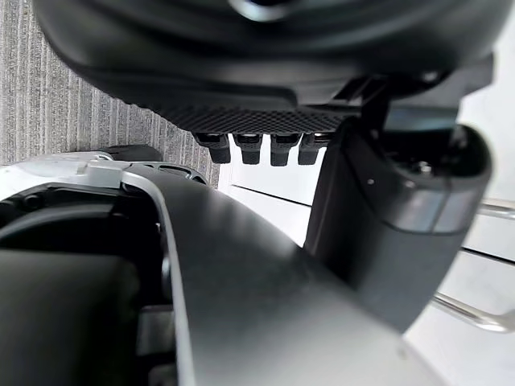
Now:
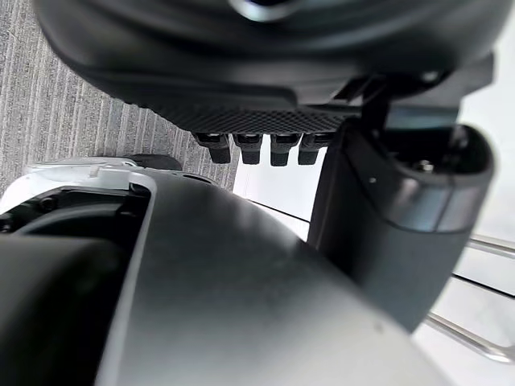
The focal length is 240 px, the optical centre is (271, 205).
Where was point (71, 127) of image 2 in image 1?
[39, 123]
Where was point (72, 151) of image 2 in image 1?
[44, 148]
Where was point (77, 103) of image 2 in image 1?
[43, 96]
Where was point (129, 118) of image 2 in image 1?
[100, 108]
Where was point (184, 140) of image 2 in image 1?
[162, 127]
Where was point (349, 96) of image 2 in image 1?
on the gripper
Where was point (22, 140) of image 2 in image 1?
out of view
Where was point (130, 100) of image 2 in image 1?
on the gripper
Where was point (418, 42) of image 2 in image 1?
on the gripper
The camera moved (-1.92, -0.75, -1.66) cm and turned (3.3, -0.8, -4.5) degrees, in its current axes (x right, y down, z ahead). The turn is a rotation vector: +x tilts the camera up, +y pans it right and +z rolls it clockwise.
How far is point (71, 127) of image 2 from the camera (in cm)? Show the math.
Match in image 1: (39, 123)
Lens distortion: too large to triangulate
Depth by eye ≈ 48.9 cm
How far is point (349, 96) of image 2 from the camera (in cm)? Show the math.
Match in image 1: it moves with the camera, so can't triangulate
Depth by eye ≈ 5.8 cm
